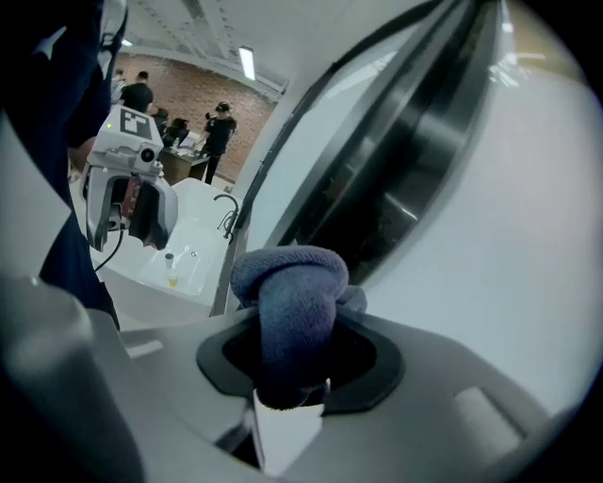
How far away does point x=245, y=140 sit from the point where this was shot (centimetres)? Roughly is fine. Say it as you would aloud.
Two hundred eighty-six centimetres
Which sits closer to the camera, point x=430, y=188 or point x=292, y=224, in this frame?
Point x=430, y=188
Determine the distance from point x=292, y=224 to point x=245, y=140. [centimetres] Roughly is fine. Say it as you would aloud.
Three hundred seventy-four centimetres
